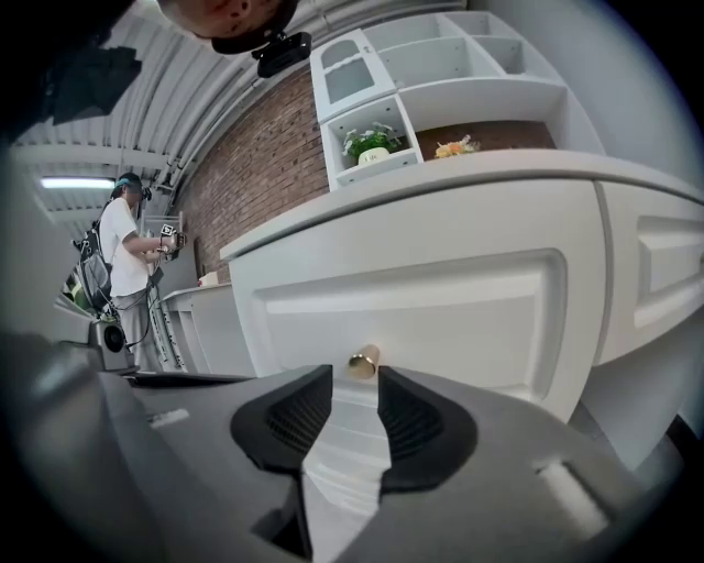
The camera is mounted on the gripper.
the brass knob at x=363, y=360 distance from viewpoint (metres)	0.12
greater camera distance (the spot at pixel x=403, y=238, the spot at pixel x=337, y=167)	spot at pixel x=337, y=167
the drawer at x=440, y=313 compared to the spot at pixel x=322, y=254, nearer	drawer at x=440, y=313
distance camera to the spot at pixel x=365, y=423 (metres)	0.14
